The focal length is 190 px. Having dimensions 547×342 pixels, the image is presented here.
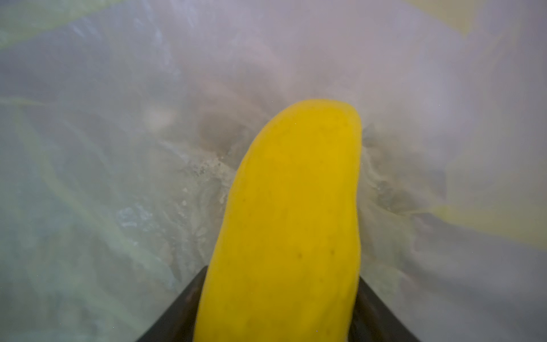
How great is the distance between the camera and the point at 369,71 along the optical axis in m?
0.127

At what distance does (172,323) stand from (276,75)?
0.127 m

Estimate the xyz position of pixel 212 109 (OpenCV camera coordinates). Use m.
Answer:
(-0.039, -0.034, 0.121)

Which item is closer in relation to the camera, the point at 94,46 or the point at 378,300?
the point at 378,300

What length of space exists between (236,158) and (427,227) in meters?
0.114

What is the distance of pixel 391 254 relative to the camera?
0.103m

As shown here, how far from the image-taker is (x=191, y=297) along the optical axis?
0.072m

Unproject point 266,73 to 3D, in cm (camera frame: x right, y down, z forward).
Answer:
(-0.6, -5.8, 12.7)

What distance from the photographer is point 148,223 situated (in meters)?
0.106

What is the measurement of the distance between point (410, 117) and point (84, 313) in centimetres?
20.6

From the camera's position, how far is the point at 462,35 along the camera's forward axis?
13.2 cm

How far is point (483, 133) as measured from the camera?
0.117 meters

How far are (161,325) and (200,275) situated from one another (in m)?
0.024

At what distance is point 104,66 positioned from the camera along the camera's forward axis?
0.127 meters

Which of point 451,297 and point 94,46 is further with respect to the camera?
point 94,46

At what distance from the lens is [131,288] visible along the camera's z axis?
0.099m
